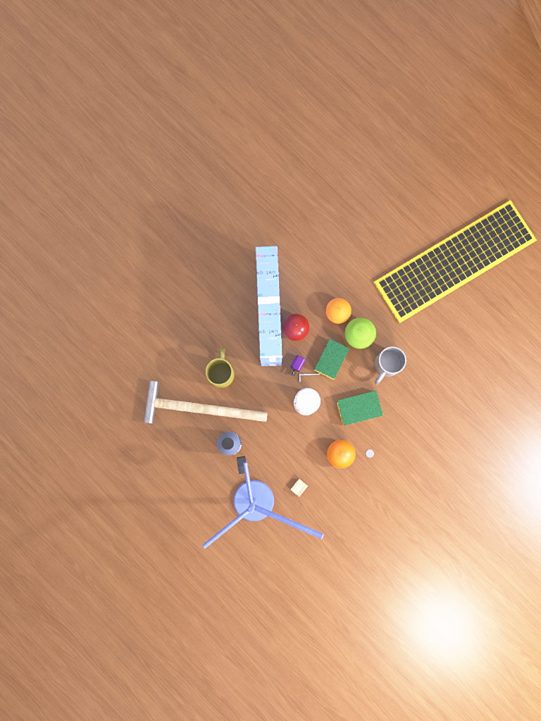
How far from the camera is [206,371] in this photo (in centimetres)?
201.7

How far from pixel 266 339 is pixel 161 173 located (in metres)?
0.599

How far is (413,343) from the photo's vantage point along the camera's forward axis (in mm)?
2113

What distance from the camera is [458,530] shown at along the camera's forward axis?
2.061 metres

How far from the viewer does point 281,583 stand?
2050 mm

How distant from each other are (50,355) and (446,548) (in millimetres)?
1162

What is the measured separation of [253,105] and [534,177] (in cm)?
79.3

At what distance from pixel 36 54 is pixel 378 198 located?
103.0 cm

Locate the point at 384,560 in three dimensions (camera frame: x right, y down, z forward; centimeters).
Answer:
(29.5, 51.8, 205.5)

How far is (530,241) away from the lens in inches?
83.70

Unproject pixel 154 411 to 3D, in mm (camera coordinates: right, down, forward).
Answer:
(-304, 134, 2081)

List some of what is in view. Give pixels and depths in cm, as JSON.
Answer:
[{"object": "bottle", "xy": [229, 443], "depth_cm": 196.4}, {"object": "keyboard", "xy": [454, 261], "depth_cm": 212.1}]

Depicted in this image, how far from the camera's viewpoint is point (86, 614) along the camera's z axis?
204.4 cm

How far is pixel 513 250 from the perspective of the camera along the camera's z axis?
2124mm

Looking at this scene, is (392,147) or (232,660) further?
(392,147)

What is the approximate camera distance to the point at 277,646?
6.671 ft
